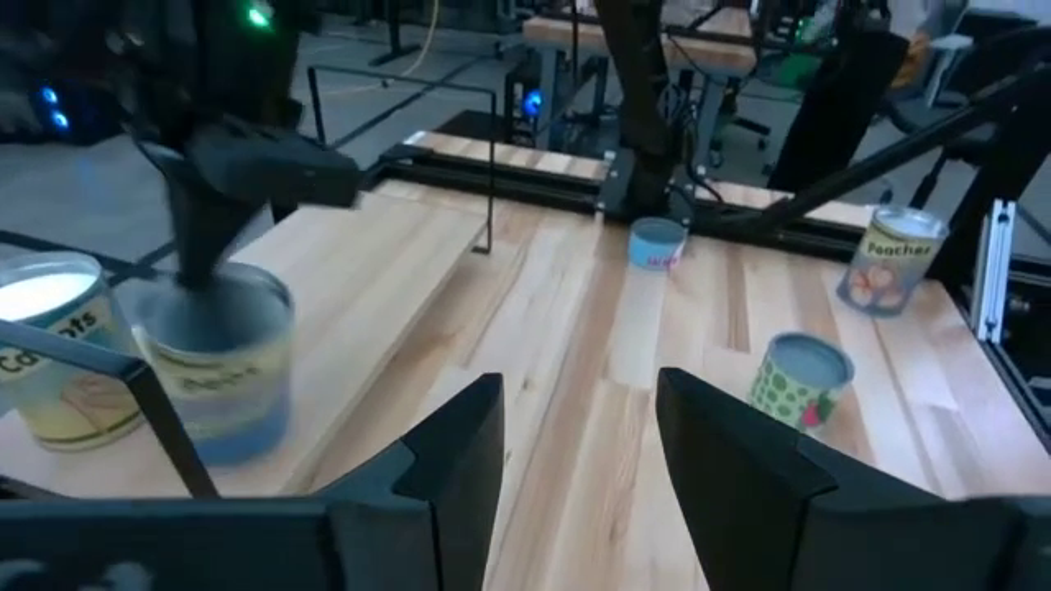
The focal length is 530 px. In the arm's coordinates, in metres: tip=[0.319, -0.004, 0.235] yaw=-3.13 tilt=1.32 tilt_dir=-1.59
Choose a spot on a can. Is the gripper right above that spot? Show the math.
Can: at (217, 327)
Where the gripper would land: below the image
Offset right in the image ≈ -0.158 m
Offset up in the image ≈ 0.132 m
Image right, in the arm's axes = (cos(yaw), sin(yaw)) = (cos(-3.13), sin(-3.13)) = (-1.000, -0.012)
Image up, in the arm's axes = (-sin(yaw), cos(yaw)) = (0.012, -1.000)
Move = offset right * image right + offset up * image up = -0.158 * (-1.000, -0.012) + 0.132 * (0.012, -1.000) = (0.160, -0.130) m
New position = tip + move = (0.319, -0.004) + (0.160, -0.130) = (0.479, -0.134) m
Distance to move = sqrt(0.160^2 + (-0.130)^2) = 0.206 m
Lined up (within 0.02 m)? 0.206 >= 0.02, so no
